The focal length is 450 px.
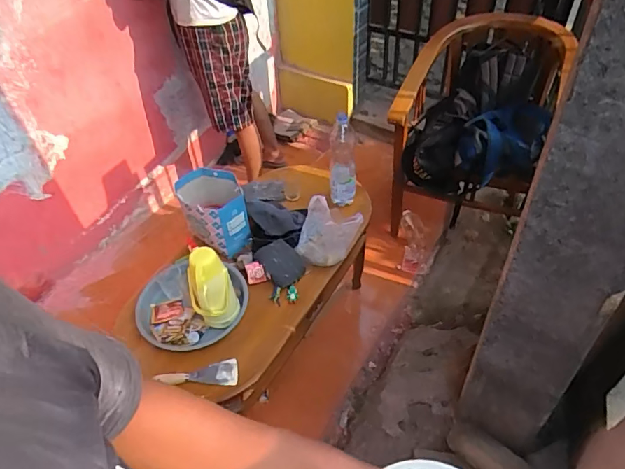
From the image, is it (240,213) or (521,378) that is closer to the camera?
(521,378)

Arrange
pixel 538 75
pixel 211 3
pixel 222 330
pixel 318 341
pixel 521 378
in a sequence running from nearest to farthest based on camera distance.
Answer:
pixel 521 378 < pixel 222 330 < pixel 211 3 < pixel 318 341 < pixel 538 75

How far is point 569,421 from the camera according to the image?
3.834 ft

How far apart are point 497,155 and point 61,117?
1.470 meters

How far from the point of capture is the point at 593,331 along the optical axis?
0.795 metres

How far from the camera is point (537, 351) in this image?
92.4 cm

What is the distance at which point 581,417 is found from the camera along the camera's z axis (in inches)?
45.01

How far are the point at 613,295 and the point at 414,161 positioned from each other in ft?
3.451

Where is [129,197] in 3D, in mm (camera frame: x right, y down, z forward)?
(-743, -152, 1870)

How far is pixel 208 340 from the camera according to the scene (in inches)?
45.62

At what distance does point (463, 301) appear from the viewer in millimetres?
1758

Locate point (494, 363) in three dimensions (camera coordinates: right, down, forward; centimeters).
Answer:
(42.4, 30.1, 104.1)

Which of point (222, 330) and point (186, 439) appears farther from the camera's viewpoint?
point (222, 330)

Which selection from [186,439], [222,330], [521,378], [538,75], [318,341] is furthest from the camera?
[538,75]

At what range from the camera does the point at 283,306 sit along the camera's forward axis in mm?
1246

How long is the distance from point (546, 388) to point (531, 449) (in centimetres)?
35.2

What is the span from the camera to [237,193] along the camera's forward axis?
1.302 m

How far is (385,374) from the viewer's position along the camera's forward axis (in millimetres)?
1560

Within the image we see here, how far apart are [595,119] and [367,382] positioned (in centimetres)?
120.9

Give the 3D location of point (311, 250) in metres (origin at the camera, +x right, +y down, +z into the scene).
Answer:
(-0.003, 0.048, 1.338)

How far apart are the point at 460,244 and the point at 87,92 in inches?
61.11

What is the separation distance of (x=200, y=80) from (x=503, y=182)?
1137 mm

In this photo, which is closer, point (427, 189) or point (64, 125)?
point (64, 125)
